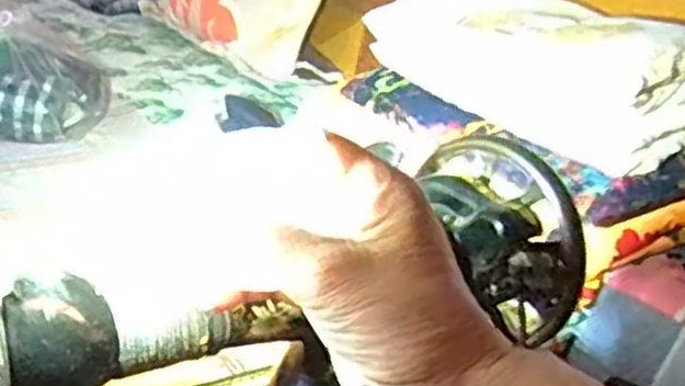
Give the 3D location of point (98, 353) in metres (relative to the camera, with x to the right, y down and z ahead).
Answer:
(-0.109, 0.072, 0.344)

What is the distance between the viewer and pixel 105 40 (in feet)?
5.54

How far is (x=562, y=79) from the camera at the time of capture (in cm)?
102.7

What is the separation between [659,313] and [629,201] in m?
0.14

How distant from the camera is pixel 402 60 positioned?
122.4 cm

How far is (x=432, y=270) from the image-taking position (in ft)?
1.01

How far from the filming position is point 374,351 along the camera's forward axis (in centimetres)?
29.6

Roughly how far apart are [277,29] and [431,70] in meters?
0.54

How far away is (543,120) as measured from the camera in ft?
3.50

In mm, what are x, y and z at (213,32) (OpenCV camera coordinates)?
(-280, -341, 1720)

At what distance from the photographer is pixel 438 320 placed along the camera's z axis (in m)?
0.30

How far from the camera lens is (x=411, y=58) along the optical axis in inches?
47.74

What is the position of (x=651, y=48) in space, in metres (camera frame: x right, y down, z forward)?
(0.313, -0.149, 0.962)

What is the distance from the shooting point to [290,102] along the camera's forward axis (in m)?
1.51

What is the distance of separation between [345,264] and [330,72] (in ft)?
4.71
